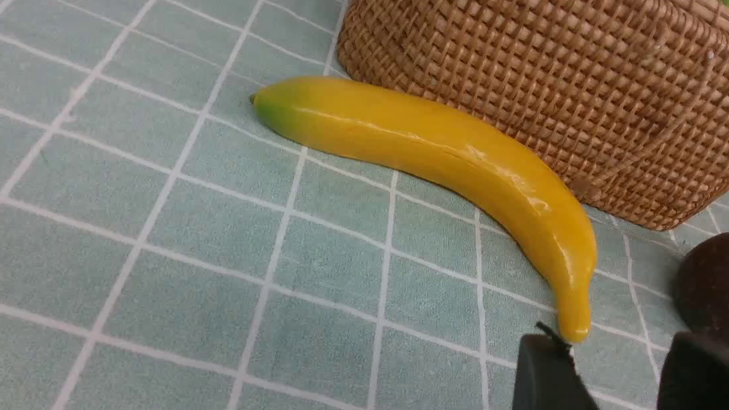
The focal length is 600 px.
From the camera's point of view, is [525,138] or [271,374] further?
[525,138]

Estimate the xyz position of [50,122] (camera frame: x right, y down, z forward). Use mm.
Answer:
(-131, -34, 258)

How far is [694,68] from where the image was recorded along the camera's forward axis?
289mm

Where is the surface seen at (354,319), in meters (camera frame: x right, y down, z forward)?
(-0.004, 0.049, 0.252)

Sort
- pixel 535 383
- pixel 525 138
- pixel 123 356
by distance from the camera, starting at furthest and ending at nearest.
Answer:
pixel 525 138, pixel 123 356, pixel 535 383

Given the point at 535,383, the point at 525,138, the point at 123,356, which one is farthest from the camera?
the point at 525,138

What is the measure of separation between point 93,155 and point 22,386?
4.14 inches

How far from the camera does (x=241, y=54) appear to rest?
0.349 metres

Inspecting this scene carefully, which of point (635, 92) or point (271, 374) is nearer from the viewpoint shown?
point (271, 374)

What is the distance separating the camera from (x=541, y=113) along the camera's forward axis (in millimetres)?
320

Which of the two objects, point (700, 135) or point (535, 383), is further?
point (700, 135)

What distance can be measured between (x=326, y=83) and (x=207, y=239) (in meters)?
0.103

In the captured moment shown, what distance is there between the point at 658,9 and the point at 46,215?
0.273 metres

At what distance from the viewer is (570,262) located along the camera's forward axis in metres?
0.295

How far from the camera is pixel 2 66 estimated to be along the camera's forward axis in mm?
269

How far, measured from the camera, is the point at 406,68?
0.324m

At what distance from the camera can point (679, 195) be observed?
13.37 inches

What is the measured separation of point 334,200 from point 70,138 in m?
0.118

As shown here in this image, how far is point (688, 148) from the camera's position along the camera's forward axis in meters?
0.318

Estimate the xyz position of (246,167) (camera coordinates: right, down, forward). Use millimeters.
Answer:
(-56, -18, 288)

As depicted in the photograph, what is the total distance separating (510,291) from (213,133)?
0.169m

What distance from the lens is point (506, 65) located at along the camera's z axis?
0.305 metres

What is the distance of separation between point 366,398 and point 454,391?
42 mm
